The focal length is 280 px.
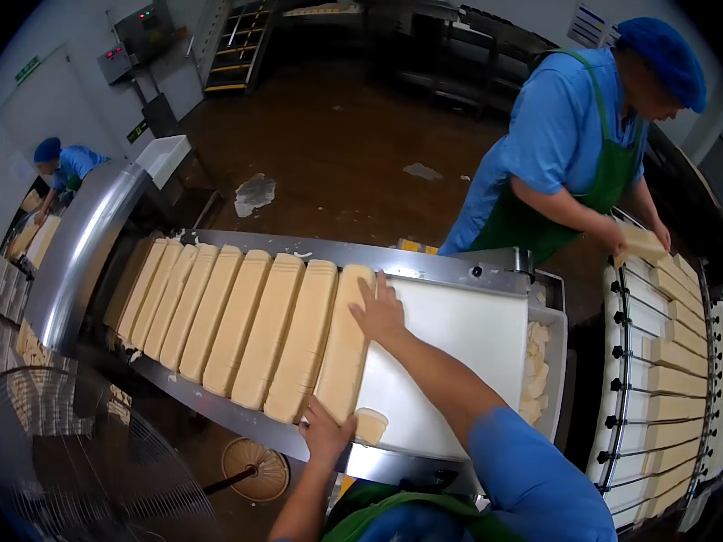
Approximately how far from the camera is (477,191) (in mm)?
779

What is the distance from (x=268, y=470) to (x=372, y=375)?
117.8 cm

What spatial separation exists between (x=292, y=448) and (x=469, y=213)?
84.7 cm

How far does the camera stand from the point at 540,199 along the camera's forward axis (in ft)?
1.55

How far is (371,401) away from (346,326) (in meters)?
0.18

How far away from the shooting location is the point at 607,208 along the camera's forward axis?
0.47 m

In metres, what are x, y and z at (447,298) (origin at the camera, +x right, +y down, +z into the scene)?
(0.203, 0.064, 0.631)

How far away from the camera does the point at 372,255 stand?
28.05 inches

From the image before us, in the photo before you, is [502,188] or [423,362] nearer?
[423,362]

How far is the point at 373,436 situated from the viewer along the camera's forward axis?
0.51 m

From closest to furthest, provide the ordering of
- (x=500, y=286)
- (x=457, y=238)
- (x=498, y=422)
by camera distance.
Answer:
1. (x=498, y=422)
2. (x=500, y=286)
3. (x=457, y=238)

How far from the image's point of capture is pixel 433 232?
1867mm

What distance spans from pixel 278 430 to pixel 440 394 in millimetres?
383

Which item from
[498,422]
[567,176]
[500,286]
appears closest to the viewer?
[498,422]

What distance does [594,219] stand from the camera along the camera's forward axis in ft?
1.55

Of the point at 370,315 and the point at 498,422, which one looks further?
the point at 370,315

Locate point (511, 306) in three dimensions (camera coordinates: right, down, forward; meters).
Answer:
(0.365, 0.083, 0.599)

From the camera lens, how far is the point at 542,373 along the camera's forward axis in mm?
877

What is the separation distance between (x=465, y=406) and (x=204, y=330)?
624 mm

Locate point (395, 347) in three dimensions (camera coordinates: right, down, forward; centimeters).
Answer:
(6.2, 13.7, 48.1)

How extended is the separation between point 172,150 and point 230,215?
0.75 m

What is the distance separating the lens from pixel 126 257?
2.596 feet
